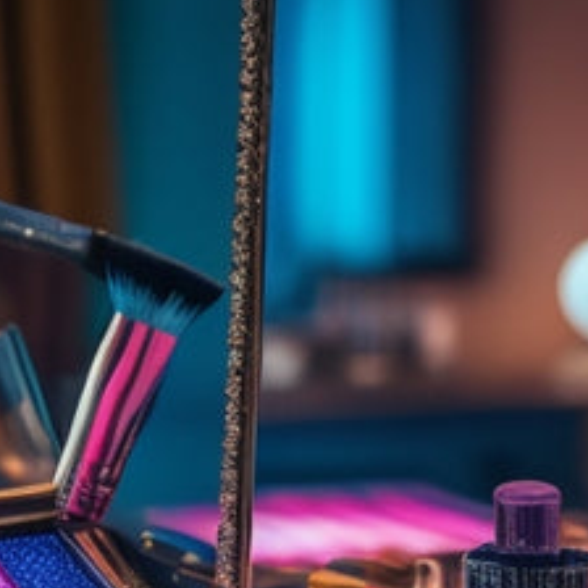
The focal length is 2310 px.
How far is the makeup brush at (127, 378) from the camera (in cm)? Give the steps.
Edge pixels: (142, 248), (98, 524)
Actual size across the view ~ 11.8 cm
Apparent size = sqrt((142 - 98)**2 + (524 - 248)**2) = 279 px
Depth = focal length * actual size / apparent size = 2310 * 11.8 / 279 = 97.7 cm
